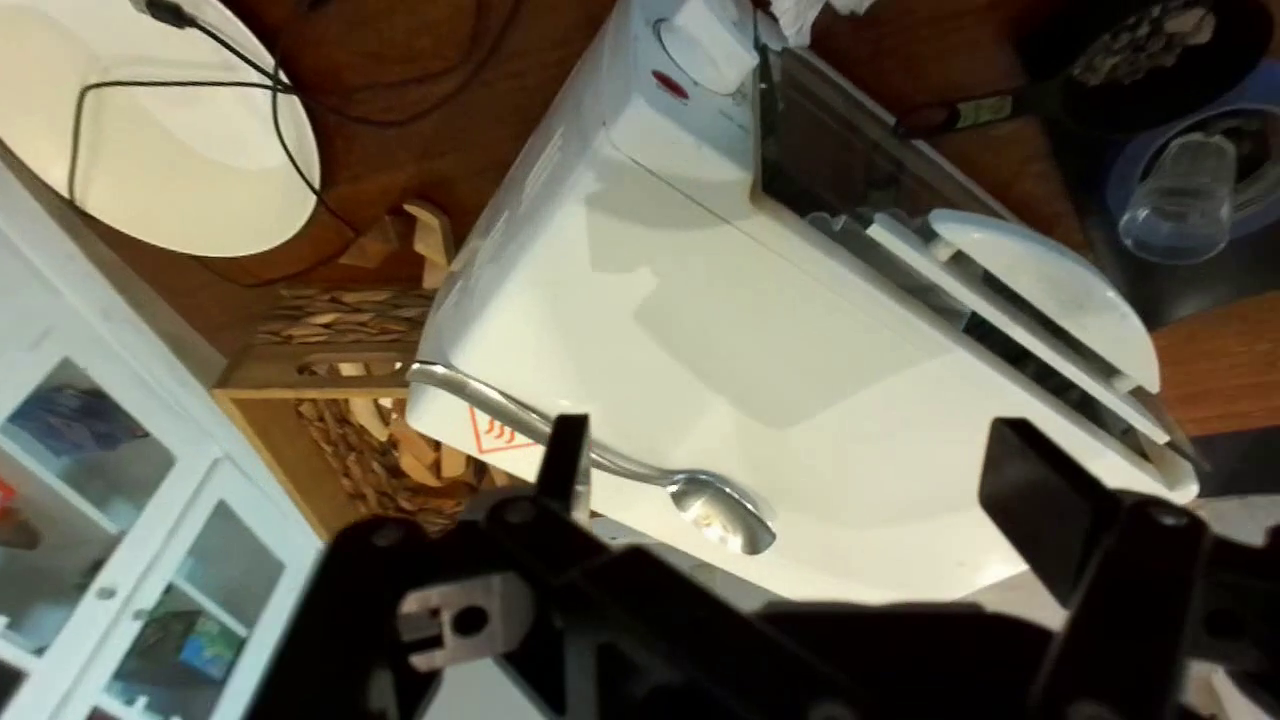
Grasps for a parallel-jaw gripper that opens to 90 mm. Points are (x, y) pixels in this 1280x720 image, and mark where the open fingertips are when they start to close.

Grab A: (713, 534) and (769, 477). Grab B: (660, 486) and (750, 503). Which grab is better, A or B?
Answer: A

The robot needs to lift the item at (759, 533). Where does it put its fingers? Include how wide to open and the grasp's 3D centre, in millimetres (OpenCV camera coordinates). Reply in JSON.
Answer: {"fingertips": [[677, 520], [751, 467]], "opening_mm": 63, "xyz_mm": [36, 71, 392]}

